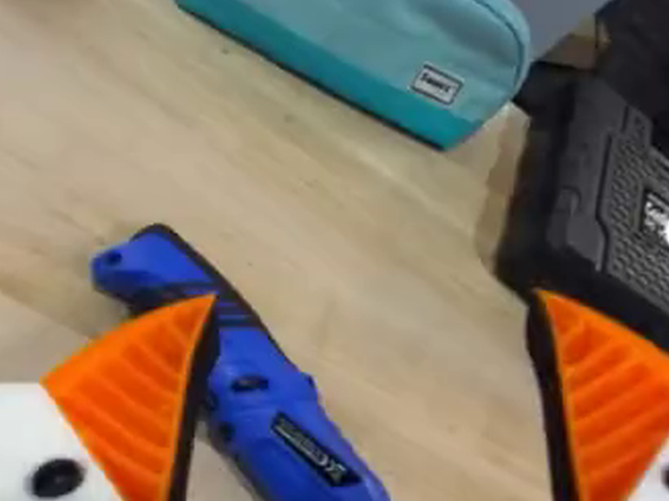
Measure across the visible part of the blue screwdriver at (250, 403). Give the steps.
Physical span ≈ 4.8 cm
Edge pixels: (212, 432), (297, 369)
Span in pixels = √((297 - 212)² + (432 - 369)²) = 106 px
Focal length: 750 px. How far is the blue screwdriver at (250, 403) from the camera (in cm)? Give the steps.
Depth = focal length × physical span / span in pixels = 750 × 4.8 / 106 = 34.0 cm
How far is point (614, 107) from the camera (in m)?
0.526
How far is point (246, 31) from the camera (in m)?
0.441
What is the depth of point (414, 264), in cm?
46.8
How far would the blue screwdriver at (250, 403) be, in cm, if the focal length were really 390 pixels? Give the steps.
Depth = focal length × physical span / span in pixels = 390 × 4.8 / 106 = 17.7 cm
